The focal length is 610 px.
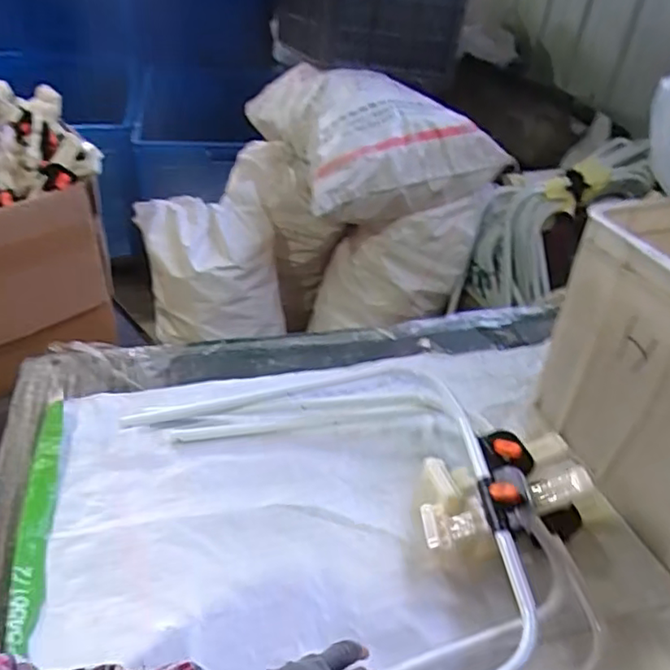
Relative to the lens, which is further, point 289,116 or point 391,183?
point 289,116

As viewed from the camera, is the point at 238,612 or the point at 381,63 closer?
the point at 238,612

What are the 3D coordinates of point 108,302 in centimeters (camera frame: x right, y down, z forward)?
(-52.7, -7.5, 141.1)

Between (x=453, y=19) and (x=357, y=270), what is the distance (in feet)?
3.19

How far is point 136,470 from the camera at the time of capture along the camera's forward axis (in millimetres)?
796

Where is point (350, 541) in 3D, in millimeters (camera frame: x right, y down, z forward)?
(19, 253, 744)

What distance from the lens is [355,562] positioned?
722mm

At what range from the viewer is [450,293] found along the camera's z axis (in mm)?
1660

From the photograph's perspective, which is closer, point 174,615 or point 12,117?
point 174,615

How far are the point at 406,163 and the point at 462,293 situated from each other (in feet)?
1.39

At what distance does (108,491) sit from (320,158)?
0.99 metres

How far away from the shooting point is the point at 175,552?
0.70 meters

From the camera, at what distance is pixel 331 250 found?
178.6cm

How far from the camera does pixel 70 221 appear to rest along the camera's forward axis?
123.3 centimetres

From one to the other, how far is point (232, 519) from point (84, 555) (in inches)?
6.70

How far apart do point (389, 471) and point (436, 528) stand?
0.14 m

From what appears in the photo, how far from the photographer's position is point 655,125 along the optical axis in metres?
0.92

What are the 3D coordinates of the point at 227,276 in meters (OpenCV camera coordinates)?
(-0.264, -0.142, 1.485)

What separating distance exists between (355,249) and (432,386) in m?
0.82

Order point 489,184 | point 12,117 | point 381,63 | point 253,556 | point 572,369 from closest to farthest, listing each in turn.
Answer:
1. point 253,556
2. point 572,369
3. point 12,117
4. point 489,184
5. point 381,63

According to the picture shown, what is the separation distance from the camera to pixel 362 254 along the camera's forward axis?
1.67 m

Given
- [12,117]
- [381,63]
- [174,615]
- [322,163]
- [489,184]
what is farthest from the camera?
[381,63]

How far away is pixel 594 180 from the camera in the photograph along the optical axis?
5.091ft
